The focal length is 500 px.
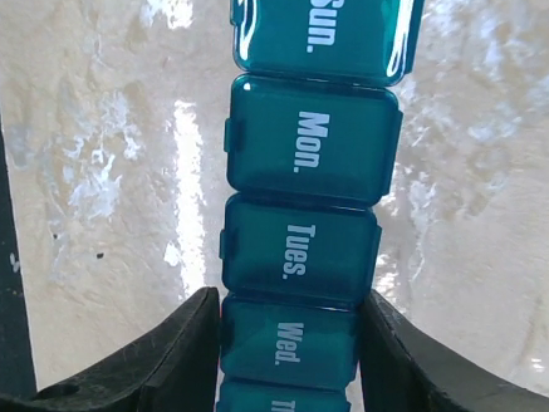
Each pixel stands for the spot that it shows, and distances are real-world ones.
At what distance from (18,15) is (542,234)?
9.51 inches

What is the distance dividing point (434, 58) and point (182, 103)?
0.106 metres

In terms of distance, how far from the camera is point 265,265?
0.419ft

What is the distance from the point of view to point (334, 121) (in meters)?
0.116

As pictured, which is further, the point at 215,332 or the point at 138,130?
the point at 138,130

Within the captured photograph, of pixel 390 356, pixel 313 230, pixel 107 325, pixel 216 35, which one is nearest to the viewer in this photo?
pixel 390 356

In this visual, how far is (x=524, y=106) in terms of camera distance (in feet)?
0.668

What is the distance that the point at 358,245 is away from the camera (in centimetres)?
12.5

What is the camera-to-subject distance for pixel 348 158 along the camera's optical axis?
0.118 m

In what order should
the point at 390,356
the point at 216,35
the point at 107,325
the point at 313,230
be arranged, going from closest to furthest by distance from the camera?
1. the point at 390,356
2. the point at 313,230
3. the point at 216,35
4. the point at 107,325

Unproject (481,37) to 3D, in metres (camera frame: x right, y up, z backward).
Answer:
(0.084, 0.069, -0.202)

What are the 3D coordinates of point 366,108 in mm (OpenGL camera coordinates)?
(21, 22, -115)

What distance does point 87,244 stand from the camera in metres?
0.225

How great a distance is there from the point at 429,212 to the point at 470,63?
64 mm

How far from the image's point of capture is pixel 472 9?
201 mm

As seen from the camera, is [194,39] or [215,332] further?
[194,39]

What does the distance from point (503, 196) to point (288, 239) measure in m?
0.127

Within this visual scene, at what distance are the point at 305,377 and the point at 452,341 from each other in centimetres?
11.1

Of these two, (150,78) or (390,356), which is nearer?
(390,356)

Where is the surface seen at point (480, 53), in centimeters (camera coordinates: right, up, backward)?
(8.4, 6.2, -20.2)

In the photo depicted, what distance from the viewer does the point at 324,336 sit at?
0.433ft

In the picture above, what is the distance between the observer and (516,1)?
0.653 feet

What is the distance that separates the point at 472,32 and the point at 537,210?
0.262 feet
